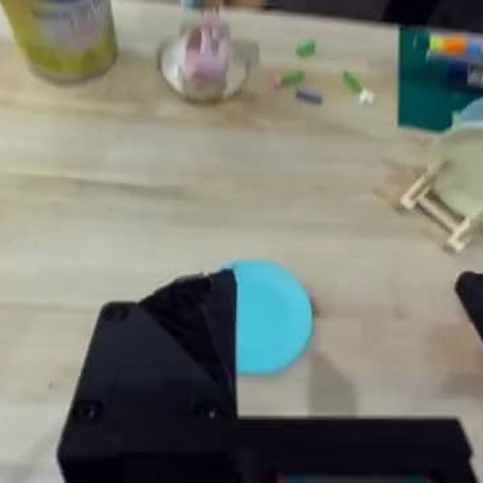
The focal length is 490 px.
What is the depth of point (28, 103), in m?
0.545
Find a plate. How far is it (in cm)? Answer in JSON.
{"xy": [273, 301], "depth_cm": 48.6}
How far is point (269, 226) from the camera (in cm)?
52.3
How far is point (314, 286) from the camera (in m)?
0.503
